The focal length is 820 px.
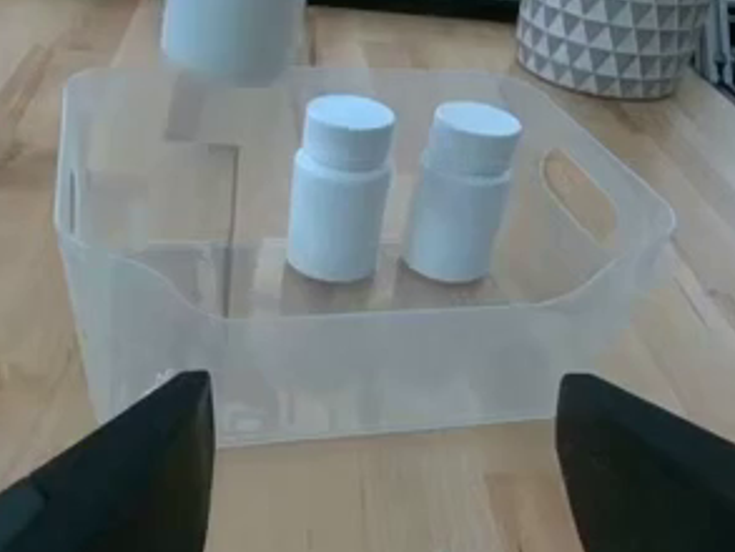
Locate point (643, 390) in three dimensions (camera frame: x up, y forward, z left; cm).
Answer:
(-4.4, 32.3, -10.6)

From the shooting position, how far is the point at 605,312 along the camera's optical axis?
0.921ft

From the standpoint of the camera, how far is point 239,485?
9.86 inches

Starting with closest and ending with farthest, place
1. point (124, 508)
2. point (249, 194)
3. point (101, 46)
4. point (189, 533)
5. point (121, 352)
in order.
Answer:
point (124, 508) → point (189, 533) → point (121, 352) → point (249, 194) → point (101, 46)

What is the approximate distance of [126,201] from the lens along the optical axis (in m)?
0.335

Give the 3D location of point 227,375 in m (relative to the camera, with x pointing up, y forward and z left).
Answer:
(-0.030, 0.243, 0.043)

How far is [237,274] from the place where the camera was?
1.148 feet

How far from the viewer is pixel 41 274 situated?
0.330m

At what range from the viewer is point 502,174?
13.22 inches

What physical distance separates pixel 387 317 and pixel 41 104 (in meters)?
0.310

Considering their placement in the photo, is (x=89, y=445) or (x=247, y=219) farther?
(x=247, y=219)

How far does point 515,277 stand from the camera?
368 millimetres

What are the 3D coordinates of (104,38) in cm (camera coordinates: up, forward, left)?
(16.5, 55.0, 18.4)

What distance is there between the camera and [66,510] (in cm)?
6.6

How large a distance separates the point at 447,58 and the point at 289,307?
1.137ft

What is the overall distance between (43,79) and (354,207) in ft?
0.869

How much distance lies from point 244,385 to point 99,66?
34.3 centimetres

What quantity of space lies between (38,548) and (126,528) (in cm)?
1.0

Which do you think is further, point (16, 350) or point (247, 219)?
point (247, 219)

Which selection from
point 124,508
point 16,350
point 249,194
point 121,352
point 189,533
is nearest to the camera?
point 124,508

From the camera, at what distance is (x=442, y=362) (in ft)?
0.863

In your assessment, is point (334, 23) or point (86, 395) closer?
point (86, 395)

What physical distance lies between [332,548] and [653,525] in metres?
0.170
